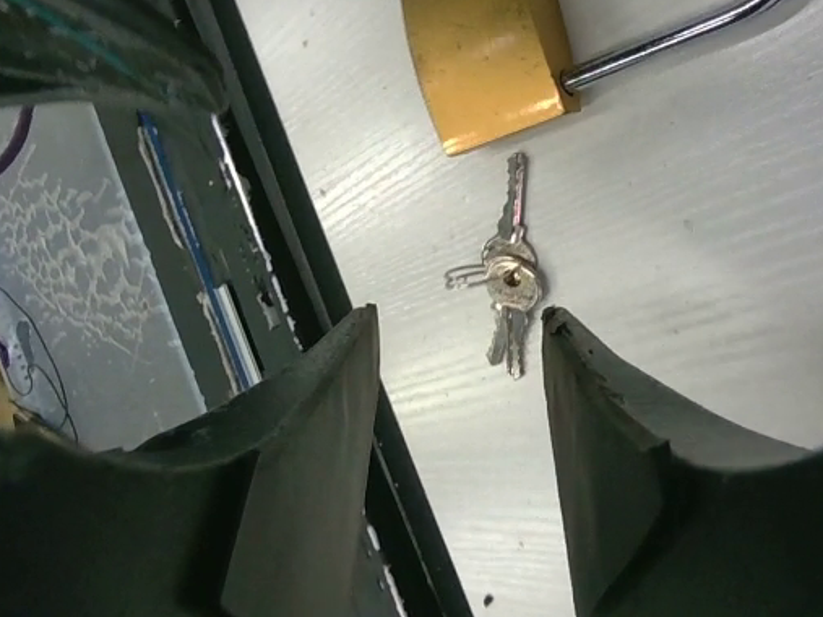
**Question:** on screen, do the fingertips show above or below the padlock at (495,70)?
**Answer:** Below.

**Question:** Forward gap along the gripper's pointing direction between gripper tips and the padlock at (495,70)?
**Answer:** Approximately 6.8 cm.

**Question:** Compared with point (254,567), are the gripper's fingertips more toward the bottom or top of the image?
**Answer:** Top.

